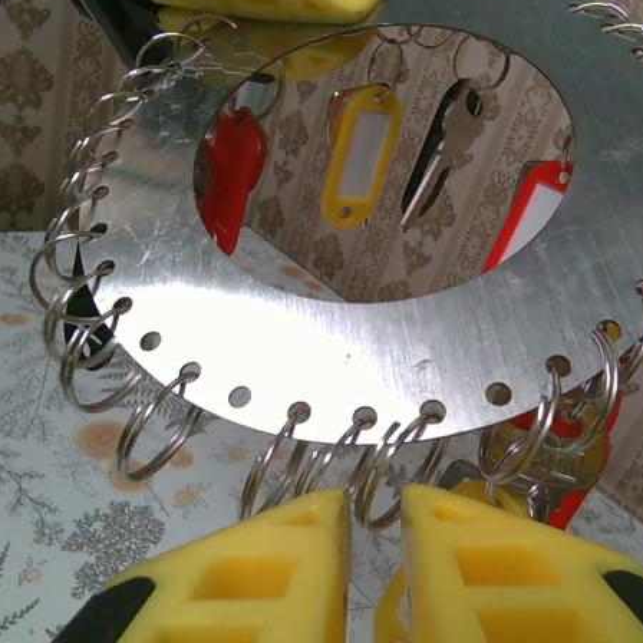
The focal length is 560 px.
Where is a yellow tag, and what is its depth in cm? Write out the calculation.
Pixel: (356, 155)
Opposite edges: (333, 149), (387, 164)
Size in the image = √((387 - 333)² + (164 - 149)²) = 56 px
Actual size ≈ 1.9 cm
Distance from the camera = focal length × actual size / size in the image = 560 × 1.9 / 56 = 19.0 cm
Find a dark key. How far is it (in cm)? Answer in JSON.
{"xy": [441, 141], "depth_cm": 17.3}
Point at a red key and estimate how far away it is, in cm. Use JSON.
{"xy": [231, 170], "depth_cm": 16.5}
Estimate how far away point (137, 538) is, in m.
0.356
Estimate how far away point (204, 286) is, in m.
0.111
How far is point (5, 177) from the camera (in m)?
0.686
